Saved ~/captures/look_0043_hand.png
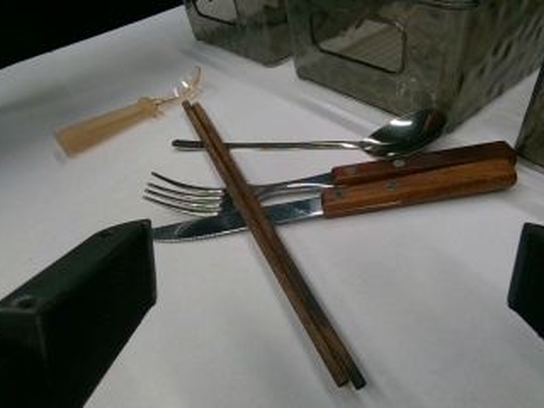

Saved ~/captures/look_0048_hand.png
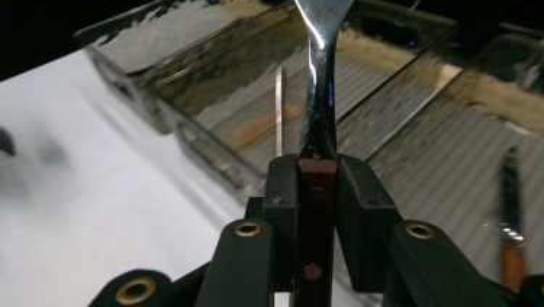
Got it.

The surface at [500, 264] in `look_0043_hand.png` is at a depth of 0.153m.
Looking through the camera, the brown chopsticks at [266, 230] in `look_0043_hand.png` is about 0.187m away.
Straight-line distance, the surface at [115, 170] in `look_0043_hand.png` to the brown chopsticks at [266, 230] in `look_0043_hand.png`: 0.138m.
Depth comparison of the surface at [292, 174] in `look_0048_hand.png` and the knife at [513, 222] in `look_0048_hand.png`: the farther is the knife at [513, 222] in `look_0048_hand.png`.
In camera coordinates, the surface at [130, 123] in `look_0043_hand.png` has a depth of 0.305m.
